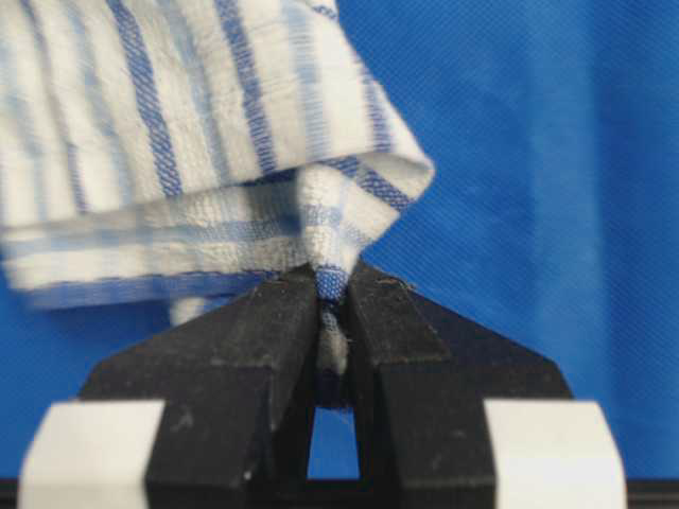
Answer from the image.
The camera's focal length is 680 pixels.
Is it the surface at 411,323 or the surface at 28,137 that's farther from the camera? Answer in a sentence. The surface at 28,137 sits farther back.
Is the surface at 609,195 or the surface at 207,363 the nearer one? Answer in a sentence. The surface at 207,363 is closer to the camera.
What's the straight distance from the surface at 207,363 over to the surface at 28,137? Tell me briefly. Around 99 millimeters.
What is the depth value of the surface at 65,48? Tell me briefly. About 154 millimeters.
